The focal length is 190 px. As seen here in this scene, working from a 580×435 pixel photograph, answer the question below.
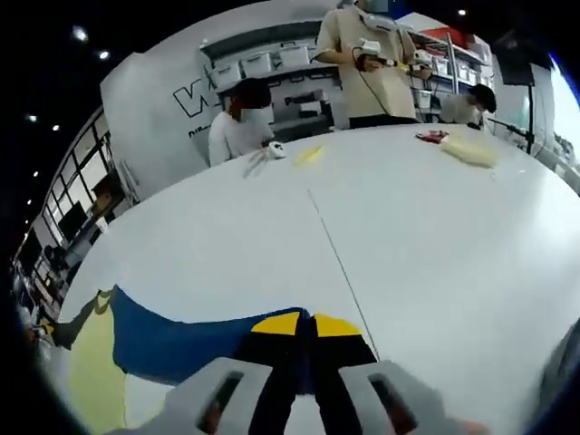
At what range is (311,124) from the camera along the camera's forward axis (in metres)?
1.61

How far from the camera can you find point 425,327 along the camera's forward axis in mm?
137

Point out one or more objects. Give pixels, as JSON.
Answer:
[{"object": "white wall", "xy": [154, 100]}]

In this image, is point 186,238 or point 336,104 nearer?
point 186,238

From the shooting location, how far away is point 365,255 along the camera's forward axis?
0.23 m

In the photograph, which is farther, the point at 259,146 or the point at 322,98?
the point at 322,98

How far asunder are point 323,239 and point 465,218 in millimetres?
234

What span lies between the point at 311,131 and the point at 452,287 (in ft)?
5.73

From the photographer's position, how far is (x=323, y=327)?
3.52 inches

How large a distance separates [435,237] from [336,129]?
4.915 feet

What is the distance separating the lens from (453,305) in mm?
140

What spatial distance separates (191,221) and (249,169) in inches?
10.53

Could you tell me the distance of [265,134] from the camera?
1249 mm

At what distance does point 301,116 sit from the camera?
70.00 inches

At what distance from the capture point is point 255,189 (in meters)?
0.45

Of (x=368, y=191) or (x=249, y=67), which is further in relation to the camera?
(x=249, y=67)

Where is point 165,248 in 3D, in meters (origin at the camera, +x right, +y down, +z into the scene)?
(-0.300, 0.047, 0.345)

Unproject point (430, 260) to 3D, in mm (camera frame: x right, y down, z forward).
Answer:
(156, 40, 192)
